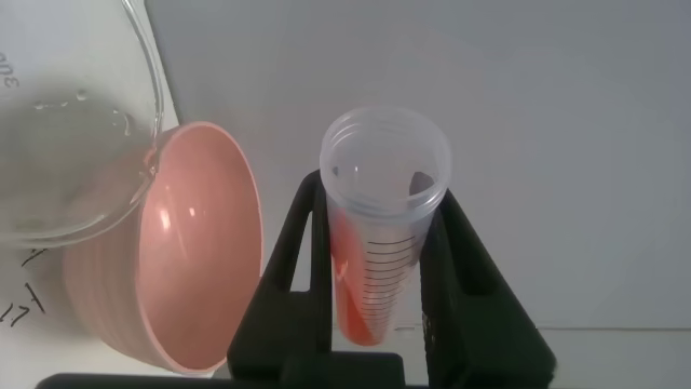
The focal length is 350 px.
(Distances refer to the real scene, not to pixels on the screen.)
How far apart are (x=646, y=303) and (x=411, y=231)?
0.381 m

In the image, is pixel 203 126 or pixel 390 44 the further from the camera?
pixel 390 44

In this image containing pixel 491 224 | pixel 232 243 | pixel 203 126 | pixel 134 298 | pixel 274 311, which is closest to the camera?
pixel 274 311

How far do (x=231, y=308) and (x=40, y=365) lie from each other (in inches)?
4.17

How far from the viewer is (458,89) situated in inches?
10.64

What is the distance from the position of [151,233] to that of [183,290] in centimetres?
4.7

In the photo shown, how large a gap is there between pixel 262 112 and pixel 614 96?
273 mm

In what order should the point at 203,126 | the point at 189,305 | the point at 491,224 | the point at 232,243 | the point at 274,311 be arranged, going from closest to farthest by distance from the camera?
the point at 274,311, the point at 203,126, the point at 189,305, the point at 232,243, the point at 491,224

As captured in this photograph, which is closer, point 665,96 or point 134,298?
point 134,298

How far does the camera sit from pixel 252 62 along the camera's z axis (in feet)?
0.906

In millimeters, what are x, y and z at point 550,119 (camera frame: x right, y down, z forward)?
(162, -62, 273)

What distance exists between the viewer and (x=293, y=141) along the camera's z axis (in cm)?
30.2

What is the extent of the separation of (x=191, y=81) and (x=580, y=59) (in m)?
0.298

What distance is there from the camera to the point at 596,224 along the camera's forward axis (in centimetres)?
30.9

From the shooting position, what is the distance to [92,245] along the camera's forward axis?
153 millimetres

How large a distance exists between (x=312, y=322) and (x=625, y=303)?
1.326 feet

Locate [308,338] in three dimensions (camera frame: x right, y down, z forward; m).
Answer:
(-0.007, 0.027, 0.068)

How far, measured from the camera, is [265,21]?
26.2 cm

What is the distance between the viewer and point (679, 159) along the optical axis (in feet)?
0.898

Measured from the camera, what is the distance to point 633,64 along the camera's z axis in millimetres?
248

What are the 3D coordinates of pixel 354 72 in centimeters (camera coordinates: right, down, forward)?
(0.9, -9.7, 27.2)

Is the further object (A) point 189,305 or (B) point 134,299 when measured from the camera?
(A) point 189,305

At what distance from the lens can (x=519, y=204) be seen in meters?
0.310
